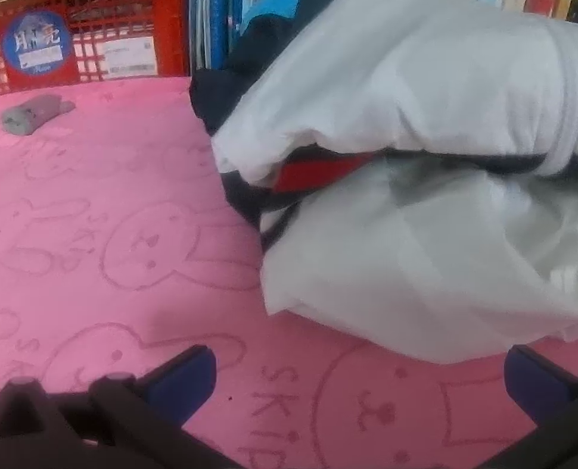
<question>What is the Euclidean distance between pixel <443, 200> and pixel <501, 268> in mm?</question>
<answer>35</answer>
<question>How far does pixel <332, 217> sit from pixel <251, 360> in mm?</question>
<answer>75</answer>
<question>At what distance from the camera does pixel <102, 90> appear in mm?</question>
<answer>404</answer>
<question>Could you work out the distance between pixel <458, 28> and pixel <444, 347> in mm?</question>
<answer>132</answer>
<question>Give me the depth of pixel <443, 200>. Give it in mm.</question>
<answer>166</answer>
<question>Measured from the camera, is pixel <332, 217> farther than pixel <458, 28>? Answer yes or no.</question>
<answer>Yes.</answer>
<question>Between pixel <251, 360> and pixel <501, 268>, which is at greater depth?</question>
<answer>pixel <251, 360></answer>
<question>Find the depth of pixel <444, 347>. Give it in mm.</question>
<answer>177</answer>
